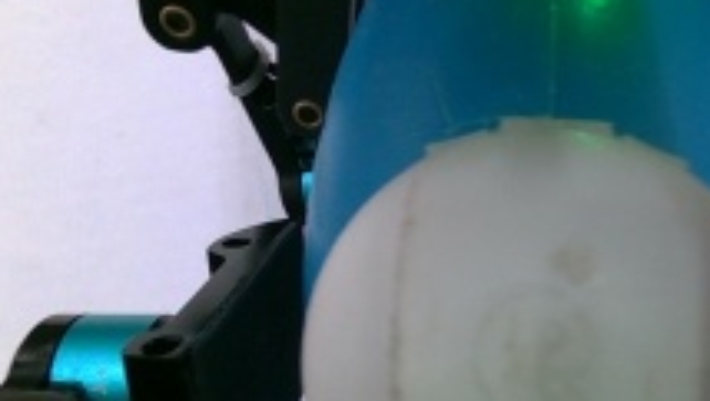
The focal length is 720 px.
please estimate depth for point (38, 11)
I need it in mm.
About 395 mm
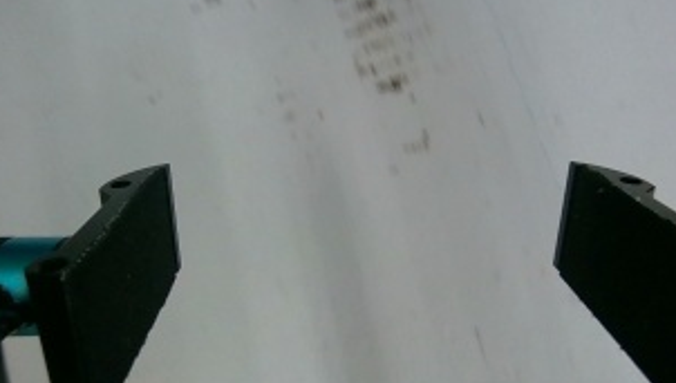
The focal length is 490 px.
please estimate depth for point (301, 48)
I need it in mm.
About 243 mm
